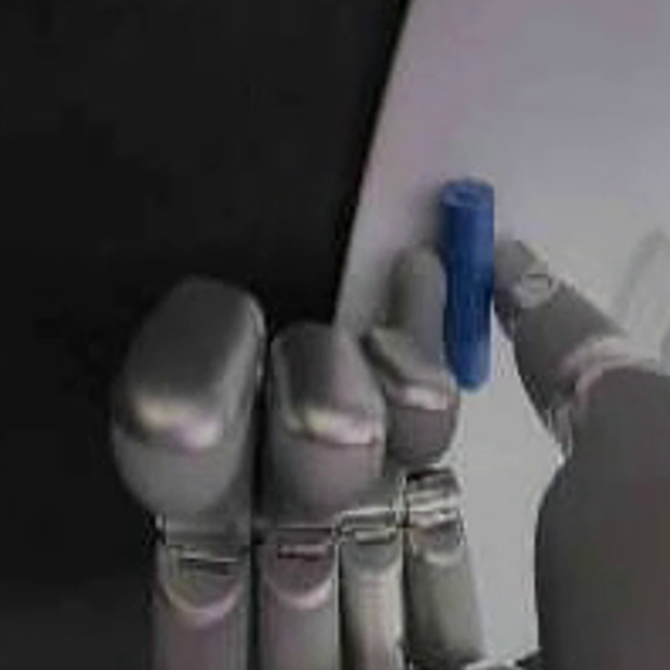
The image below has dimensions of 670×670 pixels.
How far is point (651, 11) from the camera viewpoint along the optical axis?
96 mm

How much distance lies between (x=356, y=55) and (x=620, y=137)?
0.080 metres

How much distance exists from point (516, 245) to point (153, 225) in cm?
9.3

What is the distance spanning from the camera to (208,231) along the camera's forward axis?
0.115m

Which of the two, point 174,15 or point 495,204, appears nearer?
point 174,15

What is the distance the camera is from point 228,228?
0.115m

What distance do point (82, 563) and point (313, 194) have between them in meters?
0.139

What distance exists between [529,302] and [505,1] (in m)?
0.059

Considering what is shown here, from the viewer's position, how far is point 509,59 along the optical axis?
10.1 cm

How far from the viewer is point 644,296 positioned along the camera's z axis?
0.480ft

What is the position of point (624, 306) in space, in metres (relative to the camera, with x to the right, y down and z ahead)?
(0.107, -0.011, 0.147)

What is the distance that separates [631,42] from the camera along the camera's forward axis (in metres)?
0.101

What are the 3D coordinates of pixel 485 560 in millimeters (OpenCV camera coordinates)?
(73, 92, 209)

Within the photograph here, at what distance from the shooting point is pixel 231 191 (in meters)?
0.111

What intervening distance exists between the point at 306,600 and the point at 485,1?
0.370 feet

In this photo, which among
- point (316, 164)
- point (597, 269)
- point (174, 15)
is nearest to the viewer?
point (174, 15)

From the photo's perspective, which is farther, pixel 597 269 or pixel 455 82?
pixel 597 269

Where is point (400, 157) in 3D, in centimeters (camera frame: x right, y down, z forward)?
(1.5, -3.5, 11.0)

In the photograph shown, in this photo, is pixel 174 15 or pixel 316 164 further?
pixel 316 164

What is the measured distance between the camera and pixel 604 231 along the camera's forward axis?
130 millimetres

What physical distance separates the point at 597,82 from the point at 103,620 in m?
0.243

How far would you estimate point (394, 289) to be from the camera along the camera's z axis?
0.120m

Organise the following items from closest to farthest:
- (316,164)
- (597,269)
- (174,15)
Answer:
1. (174,15)
2. (316,164)
3. (597,269)
